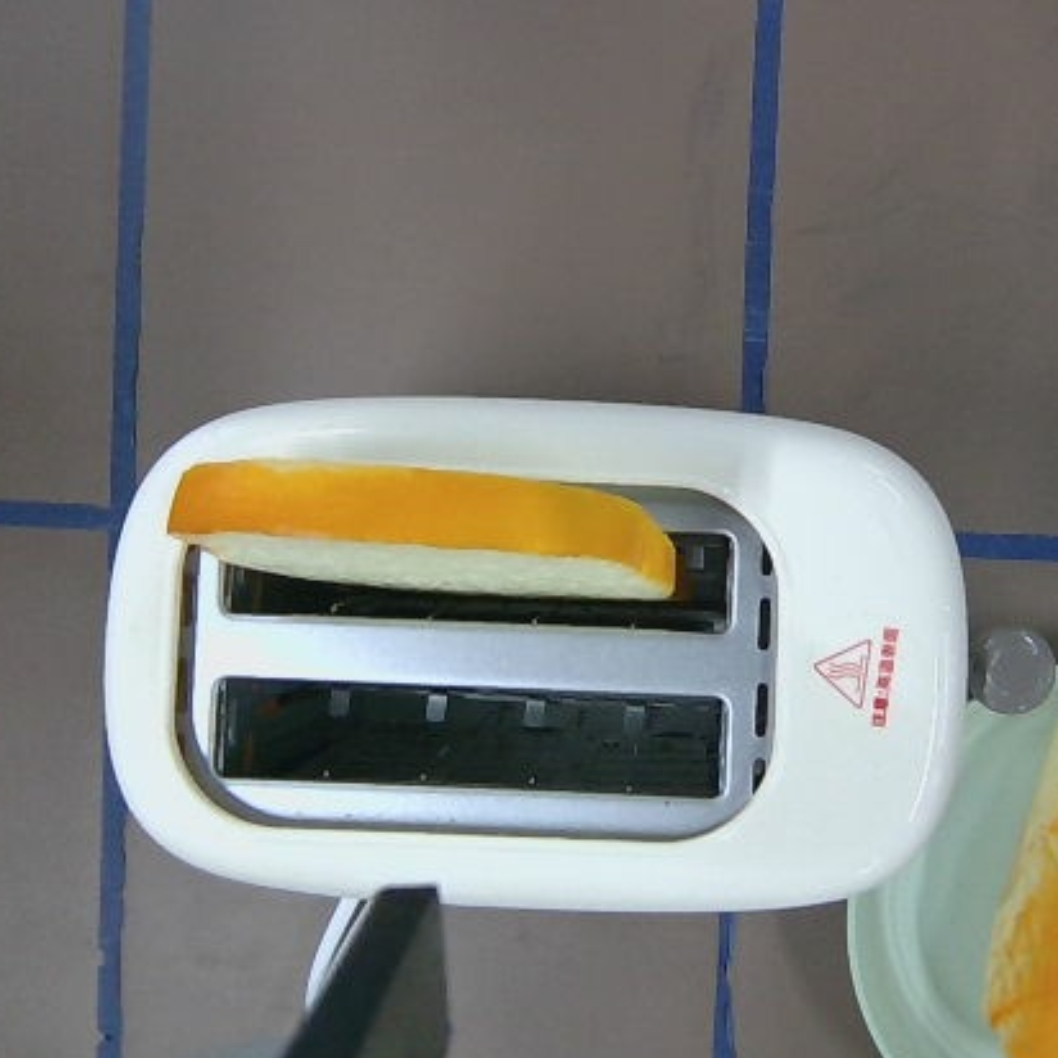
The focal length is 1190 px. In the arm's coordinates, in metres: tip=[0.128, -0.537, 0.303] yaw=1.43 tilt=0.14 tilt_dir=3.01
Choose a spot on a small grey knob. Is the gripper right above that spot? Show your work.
Small grey knob: pixel (1015, 666)
Where the gripper would land: (759, 717)
Error right in the image ≈ 0.071 m
Error up in the image ≈ 0.009 m
Image right, in the arm's axes = (cos(yaw), sin(yaw)) = (cos(1.43), sin(1.43)) = (0.140, 0.990)
Image up, in the arm's axes = (-sin(yaw), cos(yaw)) = (-0.990, 0.140)
Move = error right × image right + error up × image up = 0.071 × (0.140, 0.990) + 0.009 × (-0.990, 0.140) = (0.001, 0.072) m
New position = tip + move = (0.128, -0.537) + (0.001, 0.072) = (0.129, -0.465) m
Length of the move = √(0.001² + 0.072²) = 0.072 m
Lined up (within 0.02 m)? 0.072 ≥ 0.02, so no
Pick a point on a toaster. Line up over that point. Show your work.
Toaster: pixel (735, 743)
Where the gripper would land: (759, 717)
Error right in the image ≈ -0.006 m
Error up in the image ≈ -0.007 m
Image right, in the arm's axes = (cos(yaw), sin(yaw)) = (cos(1.43), sin(1.43)) = (0.140, 0.990)
Image up, in the arm's axes = (-sin(yaw), cos(yaw)) = (-0.990, 0.140)
Move = error right × image right + error up × image up = -0.006 × (0.140, 0.990) + (-0.007) × (-0.990, 0.140) = (0.006, -0.007) m
New position = tip + move = (0.128, -0.537) + (0.006, -0.007) = (0.134, -0.544) m
Length of the move = √(0.006² + (-0.007)²) = 0.009 m
Lined up before the move (within 0.02 m)? 0.009 < 0.02, so yes
